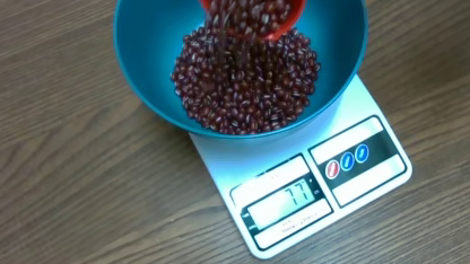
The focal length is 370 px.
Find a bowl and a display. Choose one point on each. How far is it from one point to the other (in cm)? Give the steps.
Bowl: pixel (158, 12), depth ≈ 27.8 cm
Display: pixel (292, 198), depth ≈ 29.9 cm
Gap in the image plane ≈ 17.5 cm
Depth gap = 29.9 - 27.8 = 2.1 cm
Total distance = √(gap in the image plane² + depth gap²) = √(17.5² + 2.1²) = 17.6 cm
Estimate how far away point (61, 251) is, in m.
0.303
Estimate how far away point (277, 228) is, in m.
0.294
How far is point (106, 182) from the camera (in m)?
0.318
